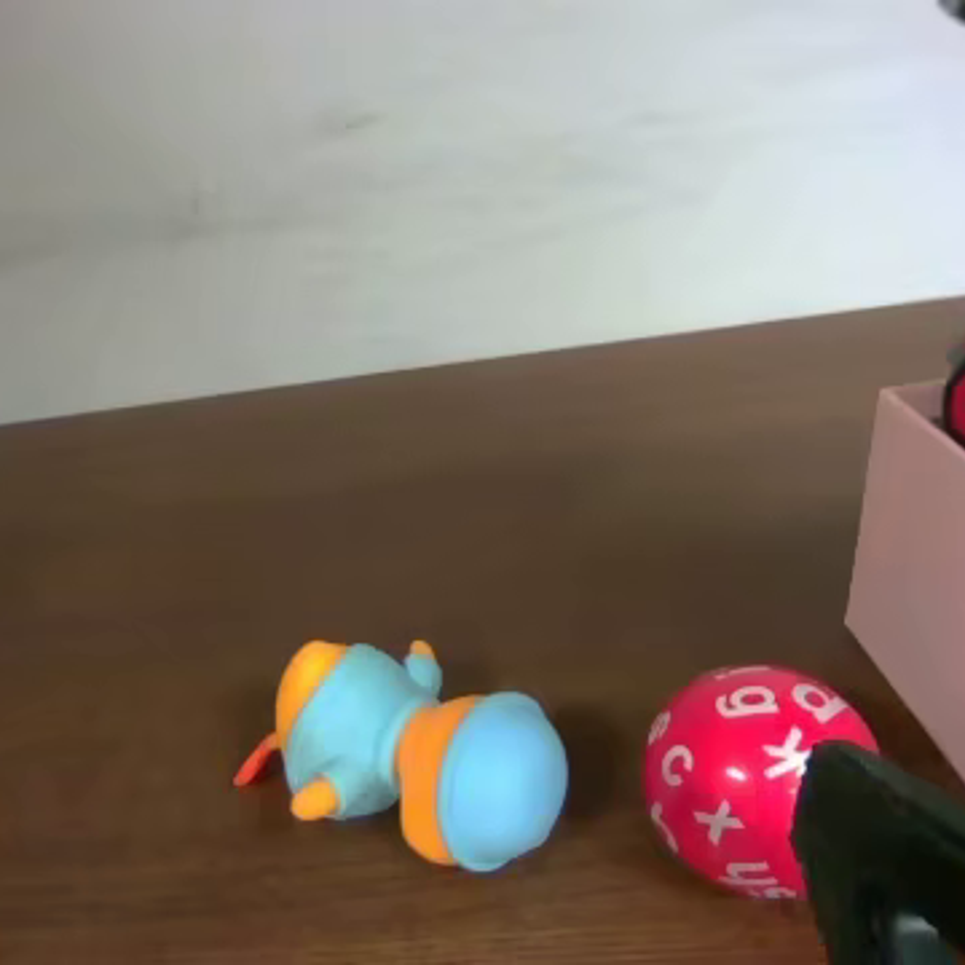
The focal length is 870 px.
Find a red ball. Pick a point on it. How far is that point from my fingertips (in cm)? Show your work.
Where the fingertips would meet: pixel (385, 793), depth ≈ 9.5 cm
Red ball: pixel (738, 733), depth ≈ 23.7 cm
Forward = object depth − fingertip depth = 23.7 − 9.5 = 14.2 cm
Right of the fingertips ≈ 9.5 cm
Down from the fingertips ≈ 3.4 cm
Total distance = √(forward² + right² + down²) = √(14.2² + 9.5² + 3.4²) = 17.4 cm
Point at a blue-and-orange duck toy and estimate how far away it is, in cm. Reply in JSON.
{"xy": [462, 759], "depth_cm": 25.3}
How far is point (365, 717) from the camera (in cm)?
28.6
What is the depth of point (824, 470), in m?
0.431
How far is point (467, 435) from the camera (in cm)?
52.0
